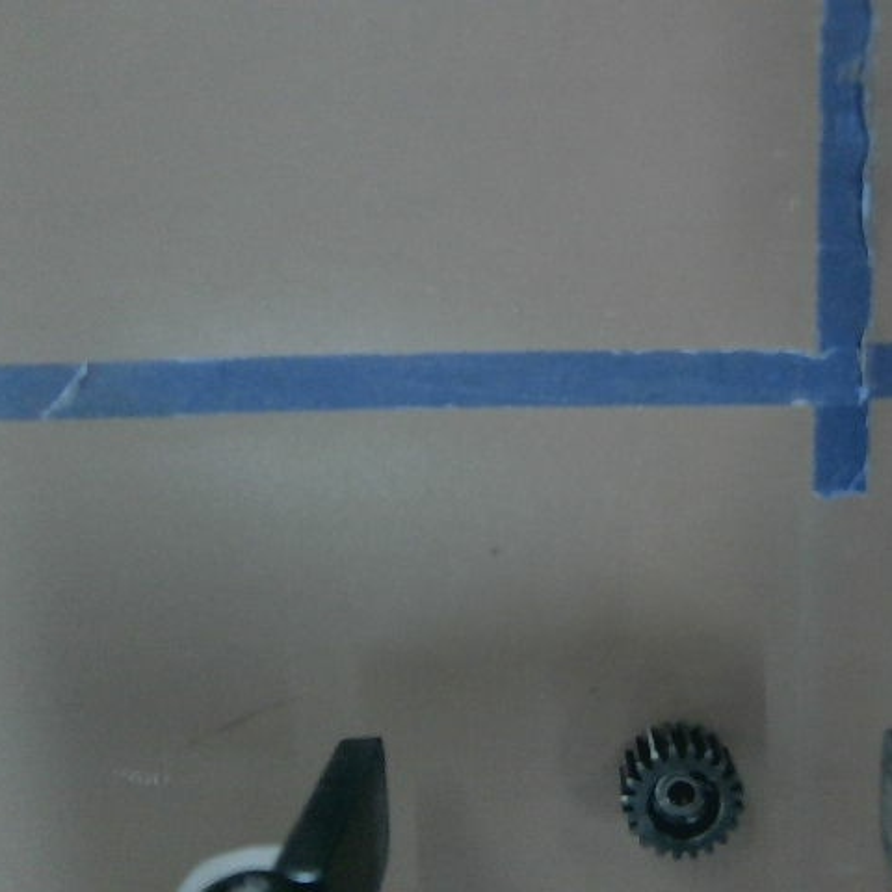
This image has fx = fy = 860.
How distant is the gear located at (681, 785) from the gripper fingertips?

~0.4 inches

